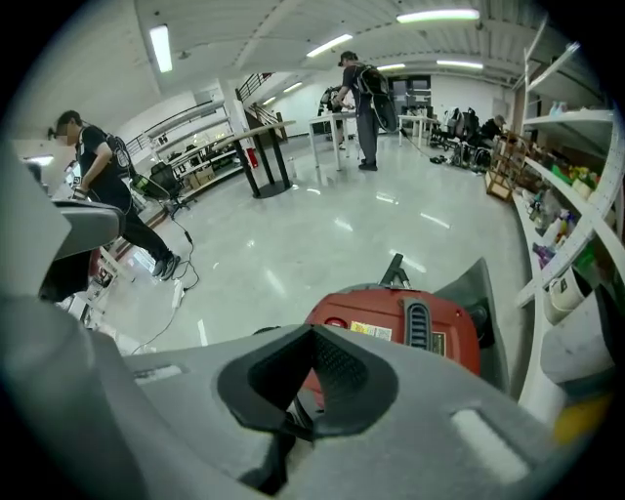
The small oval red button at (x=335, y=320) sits 0.20 metres from the camera.
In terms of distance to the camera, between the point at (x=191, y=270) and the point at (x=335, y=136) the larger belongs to the point at (x=335, y=136).
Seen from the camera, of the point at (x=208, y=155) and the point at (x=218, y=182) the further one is the point at (x=218, y=182).
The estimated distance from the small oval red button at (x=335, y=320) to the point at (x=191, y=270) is 1.34 metres.
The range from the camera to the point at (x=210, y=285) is 0.88 metres.
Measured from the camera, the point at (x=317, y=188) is 1.58 metres away.
